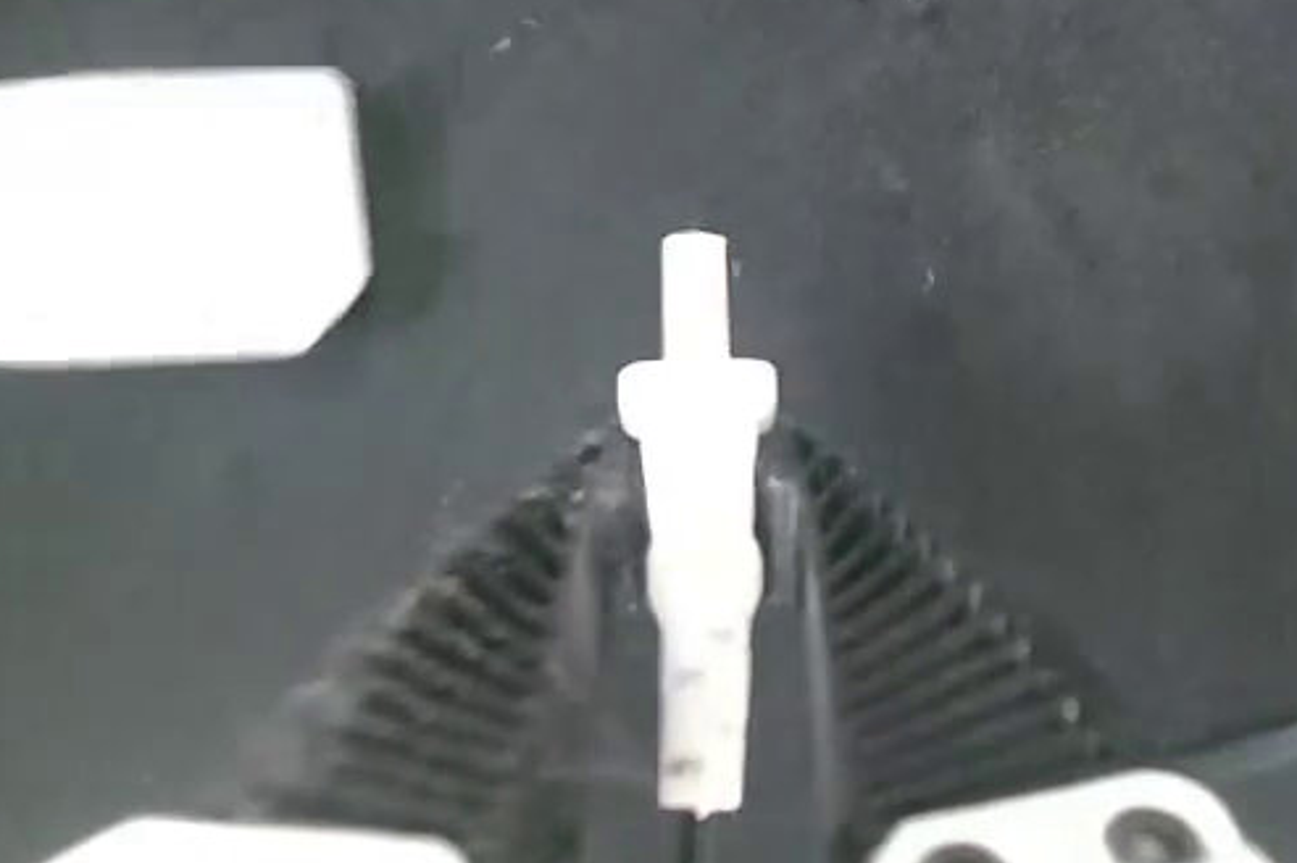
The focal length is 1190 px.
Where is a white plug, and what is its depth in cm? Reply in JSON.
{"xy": [698, 409], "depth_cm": 12.3}
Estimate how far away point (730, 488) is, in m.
0.122
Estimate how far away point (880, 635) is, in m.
0.097
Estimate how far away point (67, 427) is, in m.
0.160
